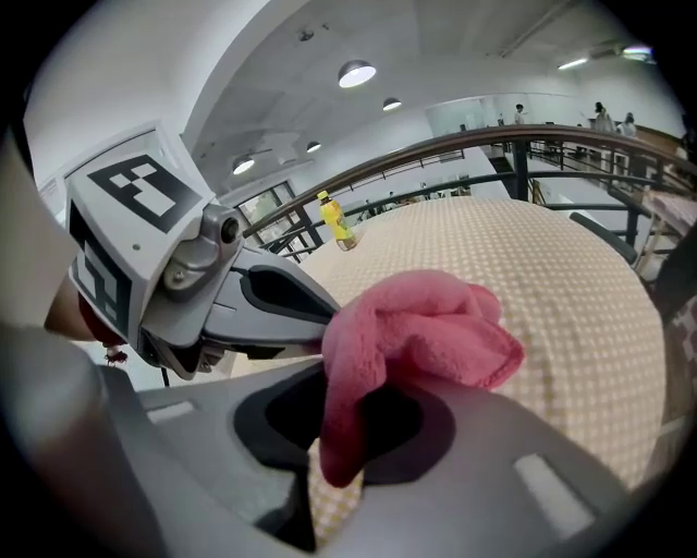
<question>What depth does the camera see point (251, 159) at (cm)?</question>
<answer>Its depth is about 293 centimetres.</answer>
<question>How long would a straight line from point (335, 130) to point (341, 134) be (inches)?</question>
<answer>My estimate is 10 inches.</answer>
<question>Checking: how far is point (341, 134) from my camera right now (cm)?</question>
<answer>Roughly 499 centimetres.</answer>
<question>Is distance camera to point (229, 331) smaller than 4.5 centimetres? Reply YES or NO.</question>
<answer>NO</answer>
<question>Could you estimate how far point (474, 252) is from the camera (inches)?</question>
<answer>Around 12 inches.</answer>
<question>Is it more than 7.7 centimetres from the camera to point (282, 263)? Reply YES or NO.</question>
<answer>YES</answer>
